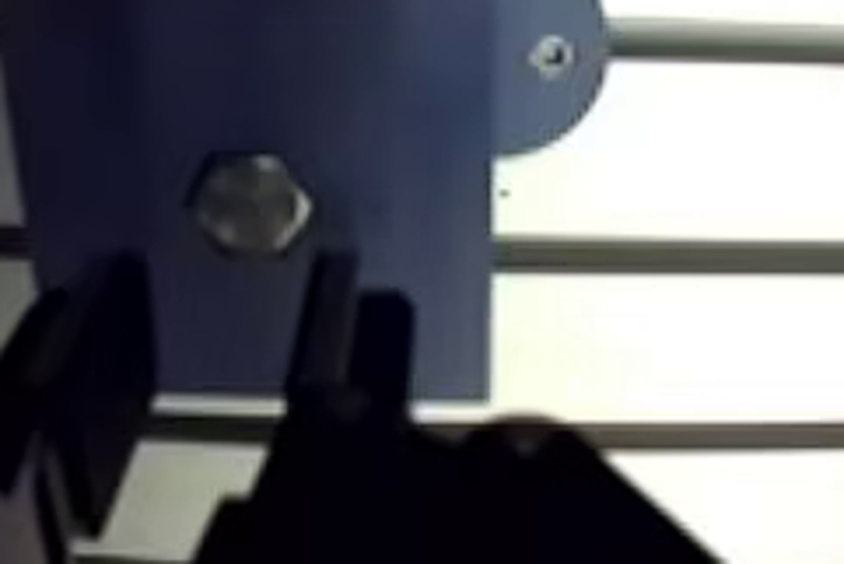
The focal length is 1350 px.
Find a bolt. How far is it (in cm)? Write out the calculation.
Pixel: (250, 201)
Opposite edges: (190, 206), (309, 206)
Size in pixels = 309 - 190 = 119 px
Physical size ≈ 1.8 cm
Distance = focal length · physical size / size in pixels = 1350 · 1.8 / 119 = 20.4 cm
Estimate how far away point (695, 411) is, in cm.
30.6
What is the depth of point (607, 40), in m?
0.253
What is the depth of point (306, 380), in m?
0.143
